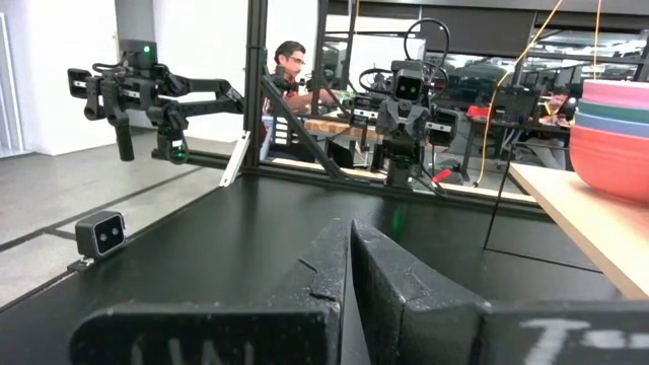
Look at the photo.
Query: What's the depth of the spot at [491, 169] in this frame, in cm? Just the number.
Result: 400.6
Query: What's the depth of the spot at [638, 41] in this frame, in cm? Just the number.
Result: 353.2
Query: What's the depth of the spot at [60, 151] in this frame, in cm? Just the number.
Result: 361.7
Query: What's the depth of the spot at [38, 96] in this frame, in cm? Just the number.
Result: 336.6
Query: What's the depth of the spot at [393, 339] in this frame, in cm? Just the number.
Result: 6.6
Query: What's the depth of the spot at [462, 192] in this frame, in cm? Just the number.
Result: 76.5
